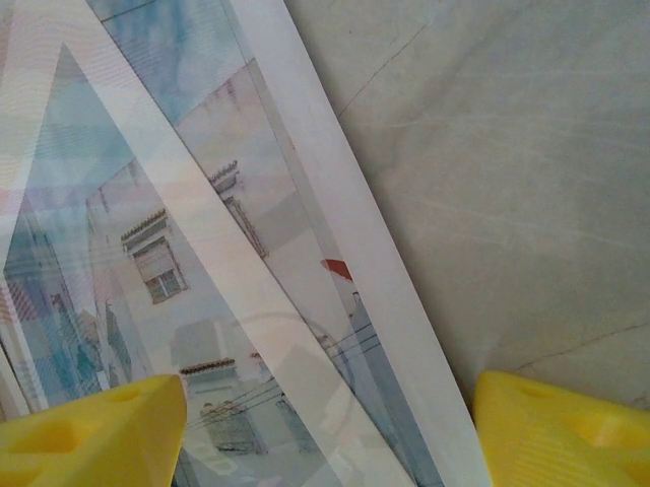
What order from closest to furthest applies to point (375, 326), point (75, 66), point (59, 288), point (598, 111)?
point (598, 111)
point (375, 326)
point (75, 66)
point (59, 288)

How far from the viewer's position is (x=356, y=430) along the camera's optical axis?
0.378 feet

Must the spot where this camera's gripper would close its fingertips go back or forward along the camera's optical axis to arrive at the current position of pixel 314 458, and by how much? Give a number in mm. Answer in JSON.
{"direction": "forward", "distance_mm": 34}

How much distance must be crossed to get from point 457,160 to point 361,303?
0.044 meters

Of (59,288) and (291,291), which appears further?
(59,288)

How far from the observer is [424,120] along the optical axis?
0.090 m

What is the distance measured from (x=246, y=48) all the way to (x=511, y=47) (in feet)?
0.240

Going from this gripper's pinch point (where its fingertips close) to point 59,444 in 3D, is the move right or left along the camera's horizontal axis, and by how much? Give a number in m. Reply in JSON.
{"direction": "left", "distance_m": 0.049}

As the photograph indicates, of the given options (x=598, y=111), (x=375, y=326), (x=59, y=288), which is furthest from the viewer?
(x=59, y=288)

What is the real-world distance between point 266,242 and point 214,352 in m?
0.053

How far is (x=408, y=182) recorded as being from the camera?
9.4 centimetres

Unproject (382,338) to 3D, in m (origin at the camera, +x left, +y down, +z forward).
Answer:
(-0.016, 0.025, 0.105)

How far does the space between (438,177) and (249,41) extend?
0.227ft

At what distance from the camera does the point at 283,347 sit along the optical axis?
0.127 metres

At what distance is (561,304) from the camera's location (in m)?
0.080

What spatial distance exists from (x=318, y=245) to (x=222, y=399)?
0.079 m

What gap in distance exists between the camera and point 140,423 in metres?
0.073

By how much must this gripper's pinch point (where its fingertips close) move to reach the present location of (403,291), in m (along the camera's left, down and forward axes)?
(-0.019, -0.023, 0.007)

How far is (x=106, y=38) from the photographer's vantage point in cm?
15.6

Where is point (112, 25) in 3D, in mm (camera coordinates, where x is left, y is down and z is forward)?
(80, -84, 152)

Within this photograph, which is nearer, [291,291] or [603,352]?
[603,352]

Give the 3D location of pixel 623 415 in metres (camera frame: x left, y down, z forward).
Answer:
(-0.053, 0.030, 0.069)

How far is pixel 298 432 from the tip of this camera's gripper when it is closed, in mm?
46

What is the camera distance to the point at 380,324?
0.105m

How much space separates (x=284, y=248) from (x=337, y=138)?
0.119 feet

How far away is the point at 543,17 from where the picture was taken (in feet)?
0.242

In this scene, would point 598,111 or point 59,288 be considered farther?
point 59,288
